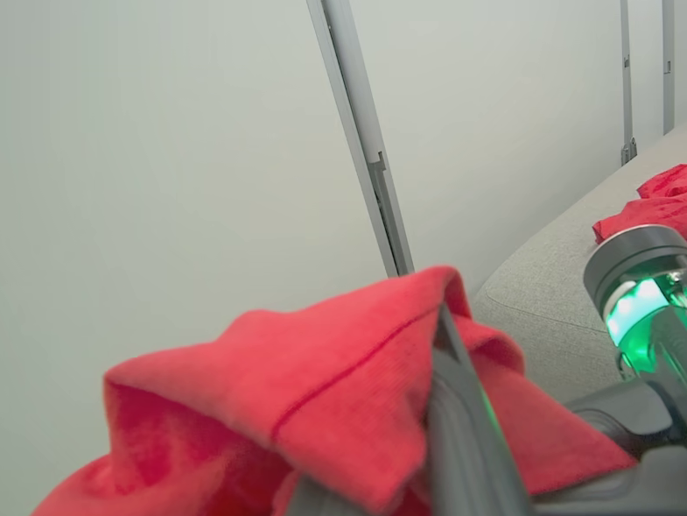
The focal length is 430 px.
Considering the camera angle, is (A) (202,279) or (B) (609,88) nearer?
(A) (202,279)

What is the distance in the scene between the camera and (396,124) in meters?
0.770

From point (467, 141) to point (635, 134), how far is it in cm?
90.0

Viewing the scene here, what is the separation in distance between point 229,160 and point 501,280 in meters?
0.405

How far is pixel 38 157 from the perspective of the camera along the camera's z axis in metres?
0.502

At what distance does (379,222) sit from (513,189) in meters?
0.429

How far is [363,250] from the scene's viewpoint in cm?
77.4

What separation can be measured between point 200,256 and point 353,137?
1.013 feet

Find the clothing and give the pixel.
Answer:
(252, 402)

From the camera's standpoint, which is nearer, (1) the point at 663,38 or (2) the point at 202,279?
(2) the point at 202,279

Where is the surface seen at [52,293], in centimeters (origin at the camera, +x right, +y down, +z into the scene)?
(-32.0, 4.0, 52.6)

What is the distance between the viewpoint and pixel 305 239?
70.5 centimetres

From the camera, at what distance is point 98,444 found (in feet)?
1.872

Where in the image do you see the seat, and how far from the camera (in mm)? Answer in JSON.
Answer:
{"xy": [550, 272], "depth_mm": 506}

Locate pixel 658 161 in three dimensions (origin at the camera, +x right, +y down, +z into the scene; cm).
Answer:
(58.7, -18.3, 71.0)

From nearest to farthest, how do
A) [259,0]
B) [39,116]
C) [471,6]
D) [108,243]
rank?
[39,116] → [108,243] → [259,0] → [471,6]

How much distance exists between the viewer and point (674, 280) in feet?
0.401

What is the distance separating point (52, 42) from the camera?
19.43 inches

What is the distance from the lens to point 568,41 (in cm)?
103.7
